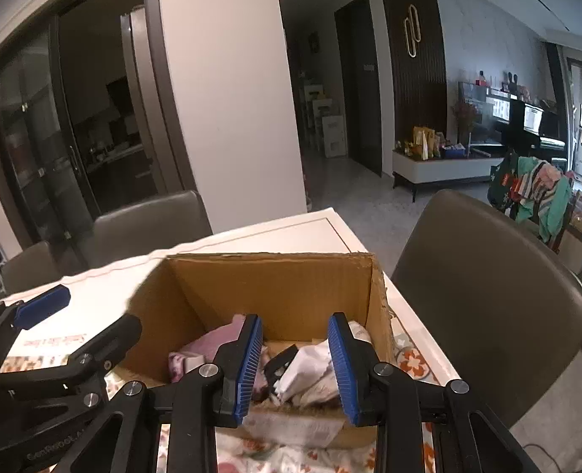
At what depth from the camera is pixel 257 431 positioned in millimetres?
175

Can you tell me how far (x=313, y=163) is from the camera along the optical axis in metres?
3.35

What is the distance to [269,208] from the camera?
1505 mm

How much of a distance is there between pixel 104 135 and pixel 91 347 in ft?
12.83

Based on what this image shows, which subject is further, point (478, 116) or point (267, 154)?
point (478, 116)

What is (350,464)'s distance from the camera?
0.18 metres

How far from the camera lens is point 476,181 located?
213.4 centimetres

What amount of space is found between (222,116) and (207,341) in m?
1.19

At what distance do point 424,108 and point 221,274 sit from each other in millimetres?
2608

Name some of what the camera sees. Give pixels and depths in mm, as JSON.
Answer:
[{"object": "white cloth", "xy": [308, 366], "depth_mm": 193}, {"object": "box", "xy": [274, 291], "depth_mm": 272}]

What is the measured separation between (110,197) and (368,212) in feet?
10.67

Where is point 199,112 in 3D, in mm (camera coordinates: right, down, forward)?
(-459, -627, 1146)

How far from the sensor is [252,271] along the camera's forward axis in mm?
262

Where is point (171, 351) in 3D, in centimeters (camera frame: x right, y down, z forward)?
(-14.1, 13.3, 26.1)

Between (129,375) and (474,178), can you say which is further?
(474,178)

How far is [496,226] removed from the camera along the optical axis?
11.44 inches

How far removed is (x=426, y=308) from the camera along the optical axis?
0.39 meters
